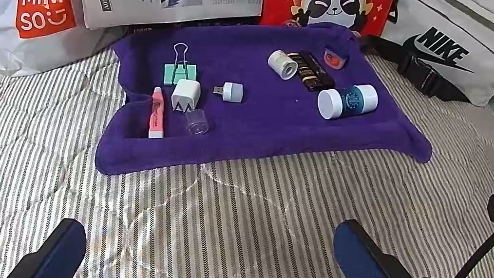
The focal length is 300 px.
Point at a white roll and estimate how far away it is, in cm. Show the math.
Pixel: (282, 65)
Opposite edges: (271, 53), (294, 75)
Apparent span = sqrt((294 - 271)**2 + (75 - 53)**2) = 32 px
True span ~ 4.2 cm
Depth = focal length * true span / apparent span = 300 * 4.2 / 32 = 39.4 cm
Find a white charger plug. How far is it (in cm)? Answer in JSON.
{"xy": [185, 95], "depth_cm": 33.5}
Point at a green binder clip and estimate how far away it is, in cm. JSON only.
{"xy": [180, 70], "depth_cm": 37.6}
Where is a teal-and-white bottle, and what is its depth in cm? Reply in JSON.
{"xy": [348, 100], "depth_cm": 32.8}
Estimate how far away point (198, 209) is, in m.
0.28
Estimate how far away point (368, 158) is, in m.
0.32
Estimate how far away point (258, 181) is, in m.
0.30
